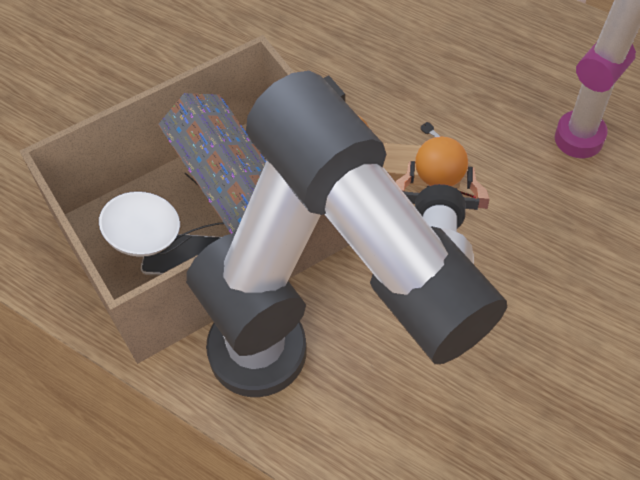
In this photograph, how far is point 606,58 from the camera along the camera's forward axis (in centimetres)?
127.7

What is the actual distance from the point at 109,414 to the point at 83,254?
1090 mm

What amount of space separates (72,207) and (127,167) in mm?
106

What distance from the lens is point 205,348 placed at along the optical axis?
51.11 inches

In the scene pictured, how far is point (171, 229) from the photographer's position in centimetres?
132.0

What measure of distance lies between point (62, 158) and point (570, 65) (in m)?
0.86

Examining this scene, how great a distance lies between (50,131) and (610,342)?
951 millimetres

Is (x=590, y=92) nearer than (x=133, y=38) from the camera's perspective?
Yes

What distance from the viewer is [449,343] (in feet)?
3.23

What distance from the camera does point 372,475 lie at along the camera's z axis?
3.922ft

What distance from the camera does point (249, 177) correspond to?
1.22 metres

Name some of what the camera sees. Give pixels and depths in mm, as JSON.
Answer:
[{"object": "box", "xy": [215, 153], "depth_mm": 1224}]

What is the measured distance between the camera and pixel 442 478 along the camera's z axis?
119.1 centimetres

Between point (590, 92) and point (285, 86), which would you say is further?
point (590, 92)

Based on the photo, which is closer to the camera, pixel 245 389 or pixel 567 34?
pixel 245 389

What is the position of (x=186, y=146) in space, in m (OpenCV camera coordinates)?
(-0.184, -0.129, 1.250)

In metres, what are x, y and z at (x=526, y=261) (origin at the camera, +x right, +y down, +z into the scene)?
(0.310, 0.032, 1.358)

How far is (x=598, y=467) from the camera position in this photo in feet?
3.91
